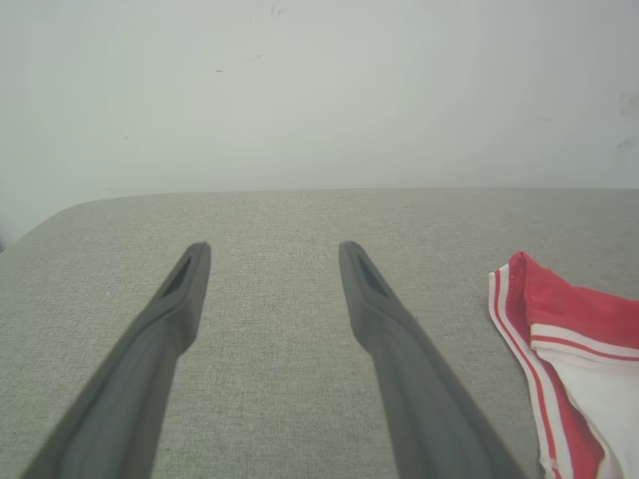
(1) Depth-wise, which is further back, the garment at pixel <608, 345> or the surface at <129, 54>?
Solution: the surface at <129, 54>
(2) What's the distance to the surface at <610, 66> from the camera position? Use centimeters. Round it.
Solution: roughly 65 cm
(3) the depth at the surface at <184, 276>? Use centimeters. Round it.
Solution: roughly 9 cm
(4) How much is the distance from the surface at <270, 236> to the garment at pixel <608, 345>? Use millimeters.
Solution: roughly 299 mm
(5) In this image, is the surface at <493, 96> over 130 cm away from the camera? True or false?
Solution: false
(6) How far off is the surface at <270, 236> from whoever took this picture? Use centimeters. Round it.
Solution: roughly 37 cm
